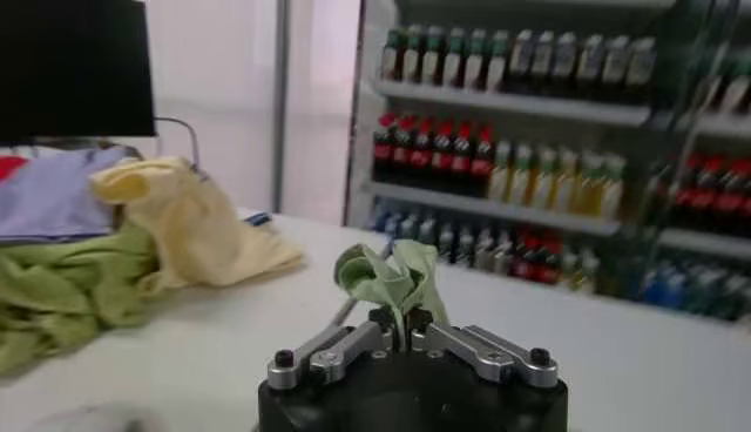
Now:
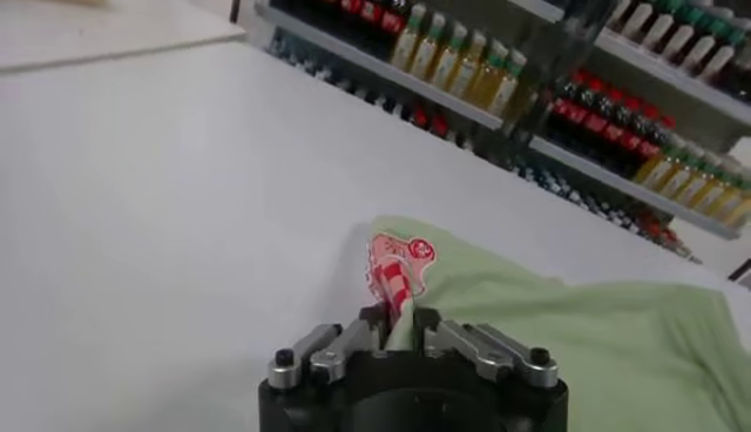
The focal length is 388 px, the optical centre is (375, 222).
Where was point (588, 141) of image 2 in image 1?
[725, 221]
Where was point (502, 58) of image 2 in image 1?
[598, 166]
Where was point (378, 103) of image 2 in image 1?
[483, 236]
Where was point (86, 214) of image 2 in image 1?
out of view
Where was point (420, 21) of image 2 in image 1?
[508, 157]
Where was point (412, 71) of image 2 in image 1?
[510, 201]
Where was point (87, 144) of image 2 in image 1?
out of view
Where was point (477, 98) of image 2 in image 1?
[582, 209]
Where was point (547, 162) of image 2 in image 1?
[682, 248]
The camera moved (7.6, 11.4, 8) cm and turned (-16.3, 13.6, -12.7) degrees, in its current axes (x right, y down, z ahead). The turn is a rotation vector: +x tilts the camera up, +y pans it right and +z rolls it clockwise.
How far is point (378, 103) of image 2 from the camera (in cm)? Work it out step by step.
In image 1: (483, 236)
Lens distortion: small
With the camera's turn undone = (483, 236) rotated by (16.3, -13.6, 12.7) degrees = (396, 139)
Shift in y = 139 - 103 = 36 px
Pixels from centre = 139 - 222 = -83 px
Depth = (focal length * move down - pixels from centre * move ahead) / shift = (388 * 11.4 - (-83) * 8) / 36 = (4423.2 - (-664)) / 36 = 5087.2 / 36 = 141.3 cm
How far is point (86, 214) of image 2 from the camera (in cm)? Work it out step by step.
In image 1: out of view, so can't triangulate
Depth by eye ≈ 19.7 cm
